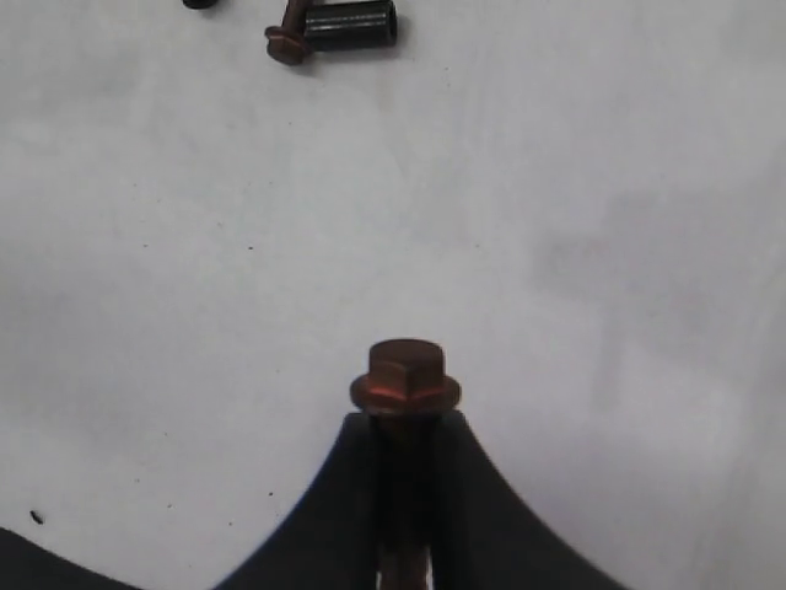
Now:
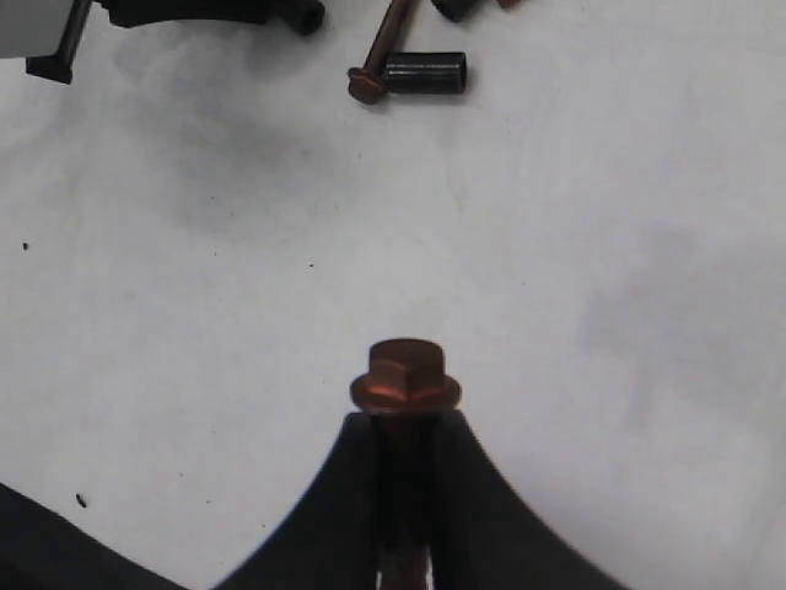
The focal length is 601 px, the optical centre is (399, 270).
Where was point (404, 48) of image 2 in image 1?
[324, 1]
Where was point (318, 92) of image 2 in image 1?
[236, 56]
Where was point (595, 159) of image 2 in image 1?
[542, 107]
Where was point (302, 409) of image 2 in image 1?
[258, 403]
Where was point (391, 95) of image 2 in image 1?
[316, 53]
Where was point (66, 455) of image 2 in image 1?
[15, 473]
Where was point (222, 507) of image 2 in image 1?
[185, 511]
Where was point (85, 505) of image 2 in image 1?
[41, 521]
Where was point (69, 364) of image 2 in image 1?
[3, 378]
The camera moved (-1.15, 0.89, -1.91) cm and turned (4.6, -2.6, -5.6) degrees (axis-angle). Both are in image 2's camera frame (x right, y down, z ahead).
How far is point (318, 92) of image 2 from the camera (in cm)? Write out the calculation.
In image 1: (236, 56)
Lens distortion: small
Corrected for the turn = (236, 56) rotated by (-4.6, 2.6, 5.6) degrees = (287, 98)
Shift in x = 287 - 318 = -31 px
Pixels from centre = 287 - 399 = -112 px
Depth = (focal length * move right - pixels from centre * move ahead) / shift = (601 * (-1.15) - (-112) * (-1.91)) / (-31) = (-691.15 - 213.92) / (-31) = -905.07 / (-31) = 29.2 cm
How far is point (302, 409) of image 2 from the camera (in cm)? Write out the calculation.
In image 1: (258, 403)
Lens distortion: small
Corrected for the turn = (258, 403) rotated by (-4.6, 2.6, 5.6) degrees = (269, 440)
Shift in x = 269 - 302 = -33 px
Pixels from centre = 269 - 399 = -130 px
Depth = (focal length * move right - pixels from centre * move ahead) / shift = (601 * (-1.15) - (-130) * (-1.91)) / (-33) = (-691.15 - 248.3) / (-33) = -939.45 / (-33) = 28.5 cm
